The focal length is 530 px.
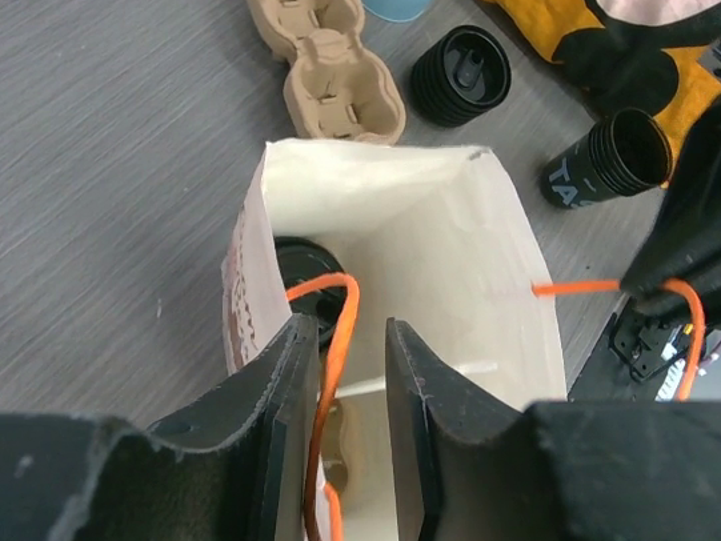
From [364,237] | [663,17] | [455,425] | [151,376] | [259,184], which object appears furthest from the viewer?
[663,17]

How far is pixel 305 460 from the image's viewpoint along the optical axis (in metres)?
0.115

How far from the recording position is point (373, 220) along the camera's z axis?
36.2cm

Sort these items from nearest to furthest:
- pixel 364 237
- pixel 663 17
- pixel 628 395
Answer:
pixel 364 237 → pixel 663 17 → pixel 628 395

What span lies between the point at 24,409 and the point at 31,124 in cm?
23.1

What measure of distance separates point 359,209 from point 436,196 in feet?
0.173

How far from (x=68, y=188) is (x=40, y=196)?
0.022 m

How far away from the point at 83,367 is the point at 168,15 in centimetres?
33.5

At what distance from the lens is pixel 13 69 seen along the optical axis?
43.4cm

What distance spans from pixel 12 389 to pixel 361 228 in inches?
11.30

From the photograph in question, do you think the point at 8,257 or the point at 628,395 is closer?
the point at 8,257

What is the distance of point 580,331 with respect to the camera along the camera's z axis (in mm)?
612

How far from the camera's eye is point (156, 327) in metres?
0.437

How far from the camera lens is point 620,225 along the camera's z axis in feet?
2.214

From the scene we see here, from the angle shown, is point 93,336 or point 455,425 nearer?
point 455,425

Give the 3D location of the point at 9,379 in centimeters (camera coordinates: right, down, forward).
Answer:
(-26.3, 8.1, 38.9)

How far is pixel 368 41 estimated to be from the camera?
580 mm

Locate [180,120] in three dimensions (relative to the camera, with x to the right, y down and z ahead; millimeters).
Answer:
(-166, -139, 480)

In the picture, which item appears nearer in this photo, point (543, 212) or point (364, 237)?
point (364, 237)

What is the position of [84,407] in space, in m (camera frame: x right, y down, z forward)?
(-0.214, 0.106, 0.404)

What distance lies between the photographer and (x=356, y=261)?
41.2 cm

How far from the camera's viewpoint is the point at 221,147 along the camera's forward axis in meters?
0.490

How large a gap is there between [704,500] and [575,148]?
601 mm
